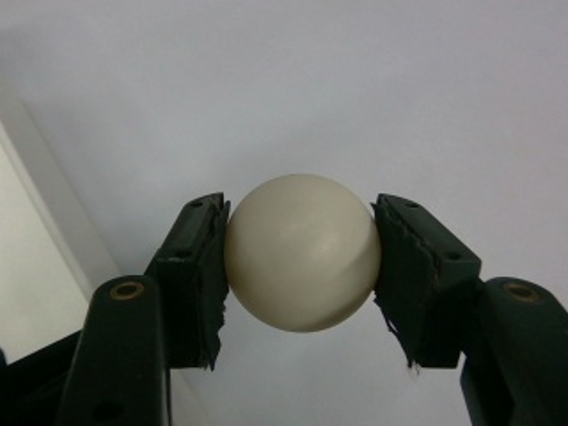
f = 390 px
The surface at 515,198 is 0.0 inches above the table.
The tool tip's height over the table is 3.9 inches.
